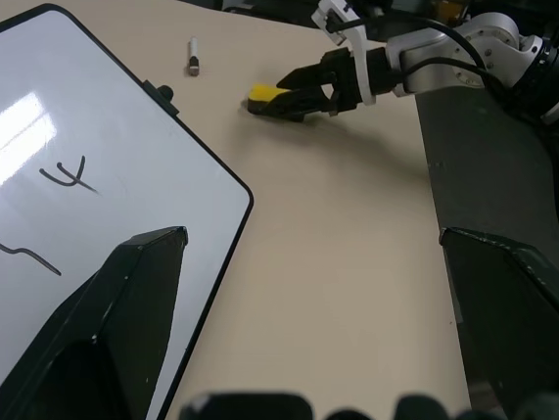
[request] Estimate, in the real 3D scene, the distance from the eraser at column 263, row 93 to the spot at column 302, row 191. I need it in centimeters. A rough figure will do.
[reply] Around 15 centimeters
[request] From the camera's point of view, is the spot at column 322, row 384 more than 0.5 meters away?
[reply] No
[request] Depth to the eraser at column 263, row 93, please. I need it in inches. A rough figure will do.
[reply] Around 17 inches
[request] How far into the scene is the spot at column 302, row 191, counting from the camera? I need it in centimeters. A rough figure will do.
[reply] Around 35 centimeters
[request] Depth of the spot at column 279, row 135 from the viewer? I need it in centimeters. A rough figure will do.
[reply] Around 41 centimeters
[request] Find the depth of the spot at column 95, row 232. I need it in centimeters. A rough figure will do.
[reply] Around 23 centimeters
